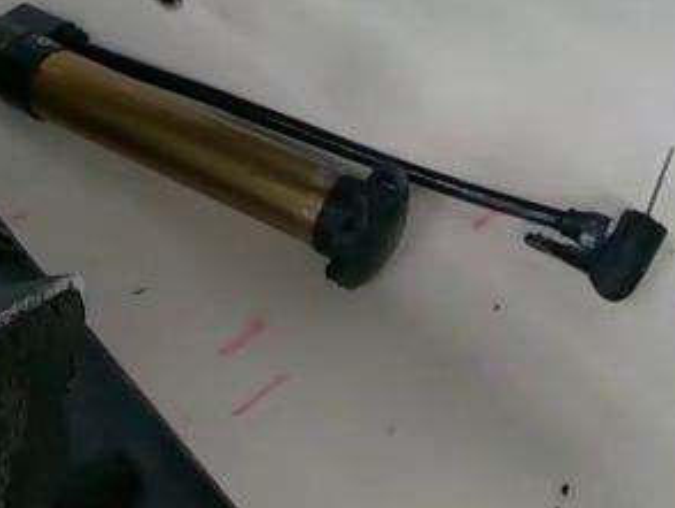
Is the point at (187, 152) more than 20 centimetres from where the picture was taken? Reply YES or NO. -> YES
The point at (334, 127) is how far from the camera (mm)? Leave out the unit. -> 346
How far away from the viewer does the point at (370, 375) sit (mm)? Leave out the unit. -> 300
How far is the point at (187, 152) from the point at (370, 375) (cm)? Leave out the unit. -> 10.0
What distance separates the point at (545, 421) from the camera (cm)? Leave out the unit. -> 29.4
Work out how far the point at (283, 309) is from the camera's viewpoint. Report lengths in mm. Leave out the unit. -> 310
